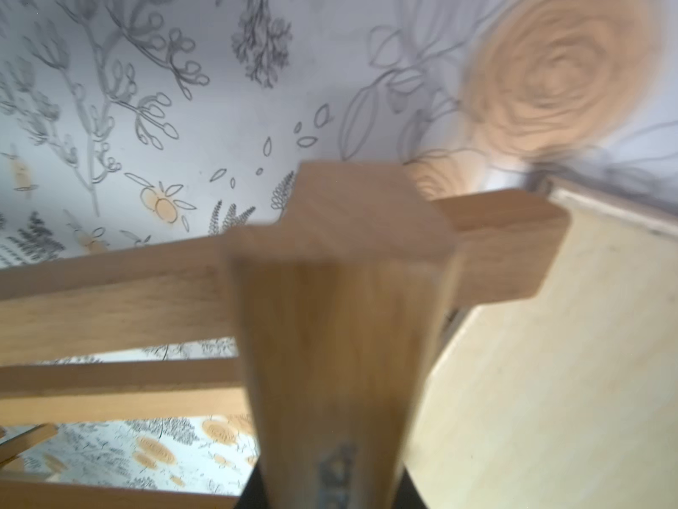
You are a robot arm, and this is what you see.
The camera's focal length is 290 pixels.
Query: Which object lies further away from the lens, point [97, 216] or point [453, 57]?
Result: point [97, 216]
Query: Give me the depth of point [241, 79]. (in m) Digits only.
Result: 0.090
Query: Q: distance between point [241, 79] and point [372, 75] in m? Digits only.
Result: 0.042
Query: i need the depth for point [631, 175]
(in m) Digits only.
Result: 0.079
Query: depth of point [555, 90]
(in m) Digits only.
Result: 0.075
